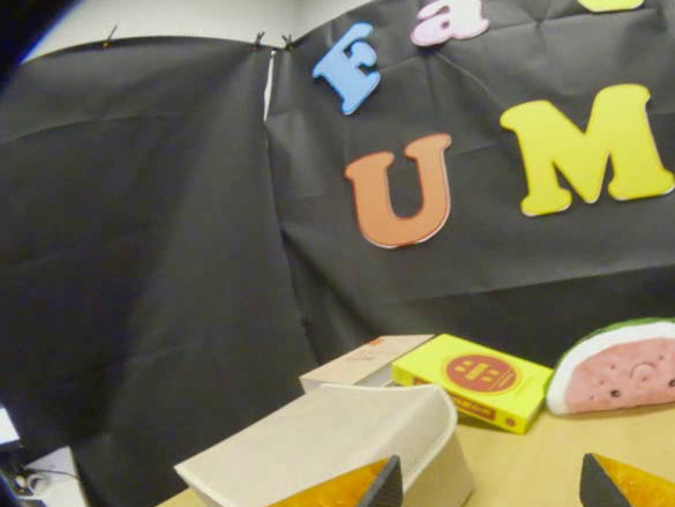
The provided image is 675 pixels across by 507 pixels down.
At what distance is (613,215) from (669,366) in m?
0.410

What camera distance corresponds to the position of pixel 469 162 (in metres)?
0.830

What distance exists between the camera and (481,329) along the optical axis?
2.673 ft

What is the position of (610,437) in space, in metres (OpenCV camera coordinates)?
(0.328, 0.276, 0.324)

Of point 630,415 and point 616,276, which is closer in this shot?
point 630,415

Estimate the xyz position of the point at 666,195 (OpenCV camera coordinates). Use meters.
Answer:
(0.625, -0.161, 0.517)

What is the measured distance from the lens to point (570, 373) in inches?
16.50

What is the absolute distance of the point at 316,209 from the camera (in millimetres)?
1178

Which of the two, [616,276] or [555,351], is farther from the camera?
[555,351]

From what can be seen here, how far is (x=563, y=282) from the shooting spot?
676 mm

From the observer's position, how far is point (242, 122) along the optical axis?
1.312 meters

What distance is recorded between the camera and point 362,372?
2.050 feet

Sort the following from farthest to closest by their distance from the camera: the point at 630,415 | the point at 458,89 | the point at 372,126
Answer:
the point at 372,126 > the point at 458,89 > the point at 630,415

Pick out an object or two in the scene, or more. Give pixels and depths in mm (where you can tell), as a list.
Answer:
- beige storage box (351, 449)
- watermelon-slice plush (639, 366): 351 mm
- pale flat carton (362, 359): 707 mm
- red emblem (475, 380): 521 mm

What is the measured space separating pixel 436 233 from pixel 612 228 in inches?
16.46

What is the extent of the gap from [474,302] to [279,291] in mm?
660

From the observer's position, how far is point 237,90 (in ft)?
4.301

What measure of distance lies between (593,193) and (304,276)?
0.888 meters
